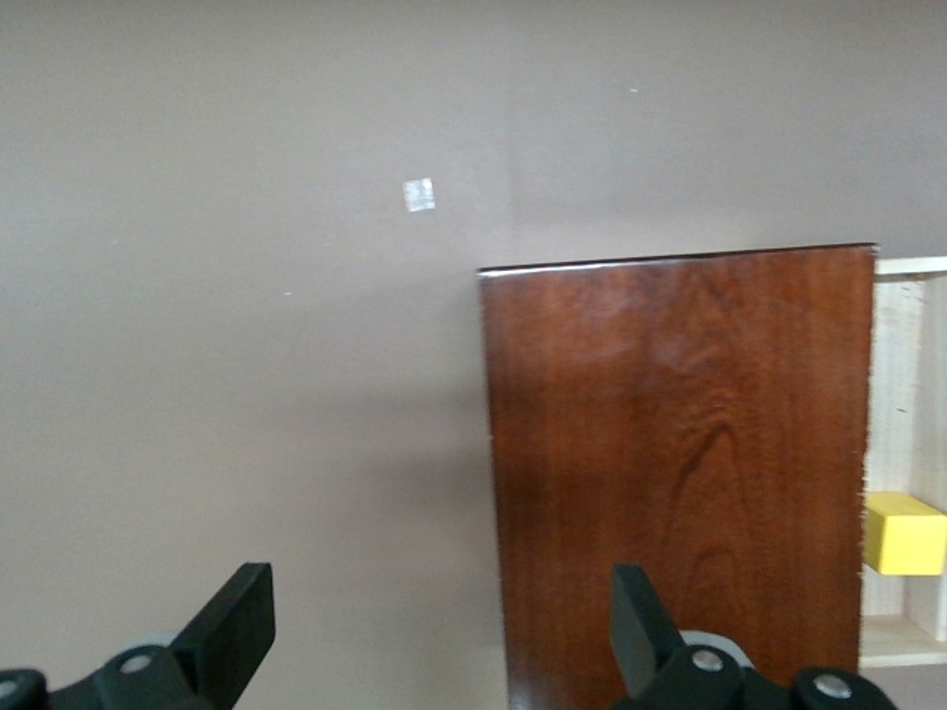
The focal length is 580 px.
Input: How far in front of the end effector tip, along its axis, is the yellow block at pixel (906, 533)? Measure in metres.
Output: 0.265 metres.
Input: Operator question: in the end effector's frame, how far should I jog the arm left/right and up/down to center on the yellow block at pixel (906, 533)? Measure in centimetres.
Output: 33.8 centimetres right, 9.3 centimetres down.
